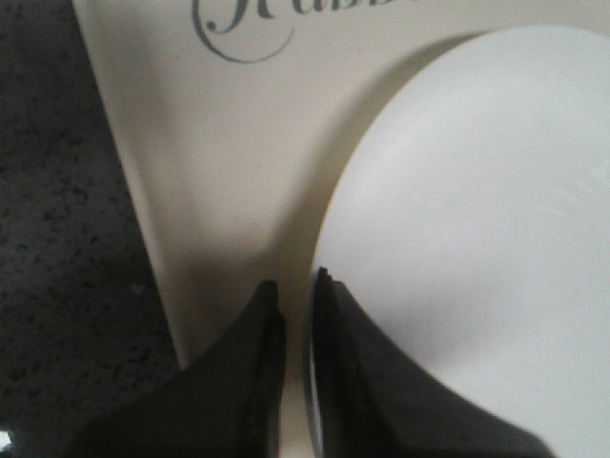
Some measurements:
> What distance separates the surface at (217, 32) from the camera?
130 mm.
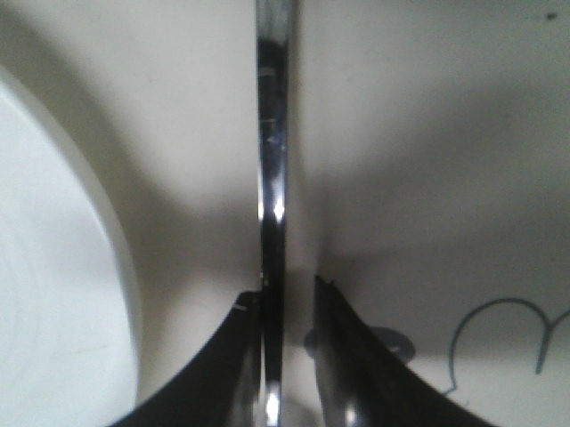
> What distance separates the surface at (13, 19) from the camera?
113 mm.
